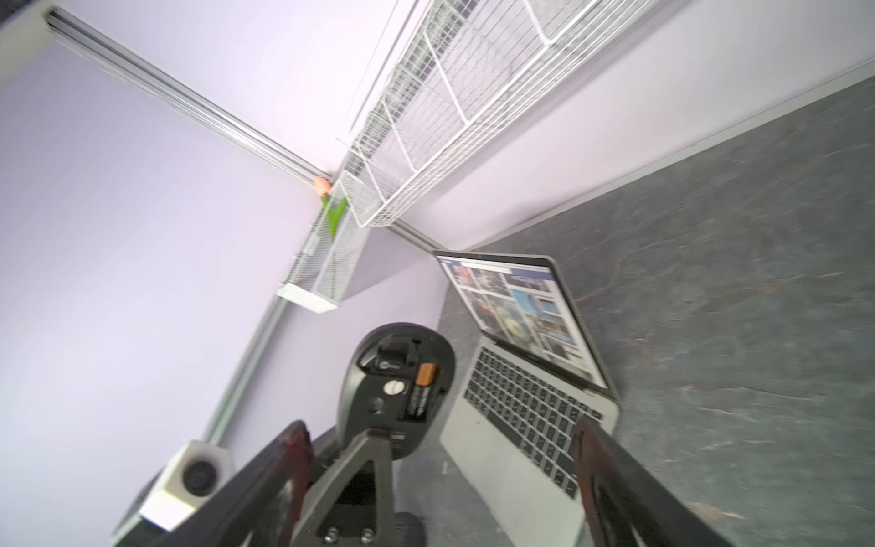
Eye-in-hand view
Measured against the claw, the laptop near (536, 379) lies right.
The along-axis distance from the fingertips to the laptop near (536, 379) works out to 0.298 metres.
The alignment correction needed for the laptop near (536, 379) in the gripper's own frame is 0.149 metres right and 0.278 metres down.
